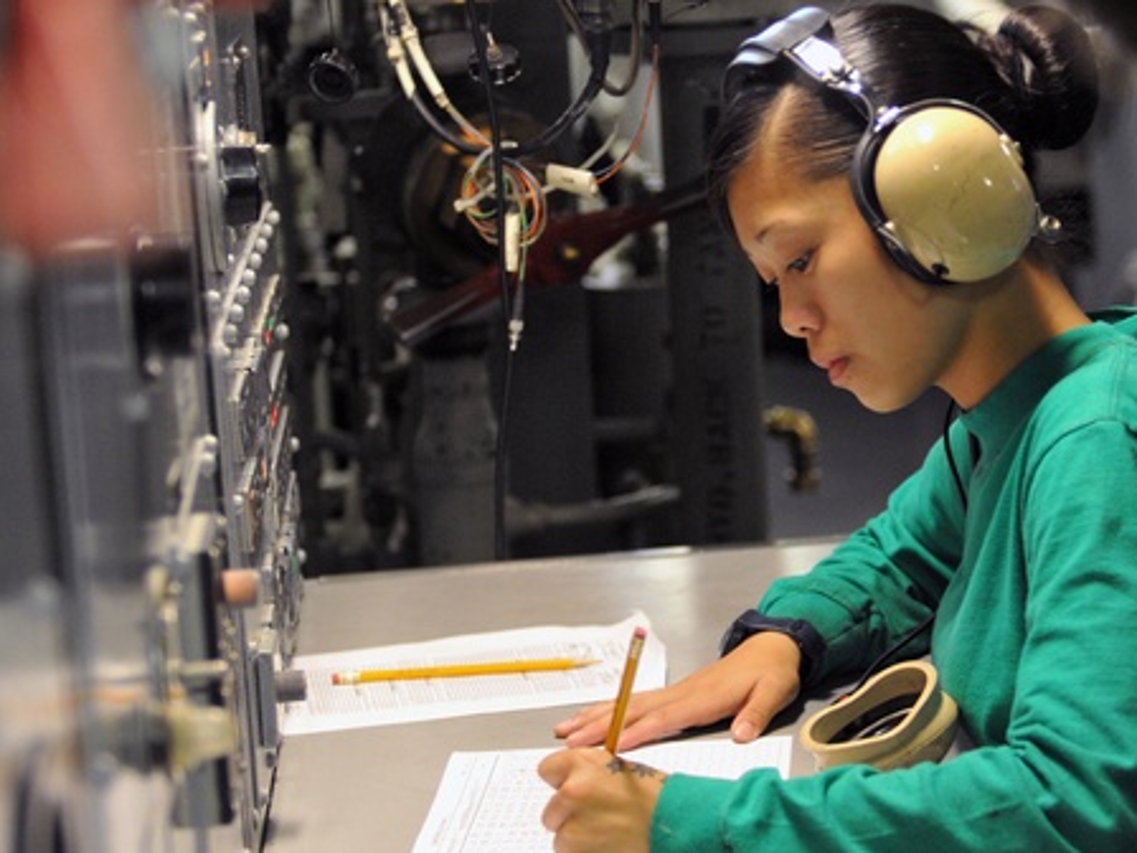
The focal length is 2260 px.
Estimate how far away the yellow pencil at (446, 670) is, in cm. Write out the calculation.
Edges: (331, 678), (592, 661)
True span across the view ≈ 22.5 cm
Apparent span = √((592 − 331)² + (678 − 661)²) = 262 px
Distance = focal length × true span ÷ apparent span = 2260 × 22.5 ÷ 262 = 194.1 cm
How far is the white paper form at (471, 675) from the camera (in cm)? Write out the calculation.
Edges: (283, 704), (666, 658)
True span across the view ≈ 32.8 cm
Apparent span = √((666 − 283)² + (704 − 658)²) = 386 px
Distance = focal length × true span ÷ apparent span = 2260 × 32.8 ÷ 386 = 192.0 cm
